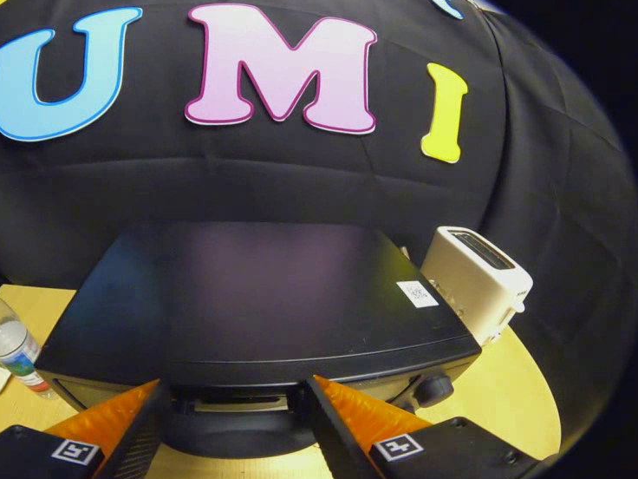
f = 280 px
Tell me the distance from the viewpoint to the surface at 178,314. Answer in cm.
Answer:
15.7 cm
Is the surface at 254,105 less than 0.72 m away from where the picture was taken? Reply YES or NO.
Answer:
YES
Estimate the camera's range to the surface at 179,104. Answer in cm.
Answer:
40.8 cm
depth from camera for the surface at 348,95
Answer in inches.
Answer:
19.6 in
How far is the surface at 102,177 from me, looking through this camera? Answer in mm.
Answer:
406 mm
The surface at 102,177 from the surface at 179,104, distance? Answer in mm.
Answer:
222 mm
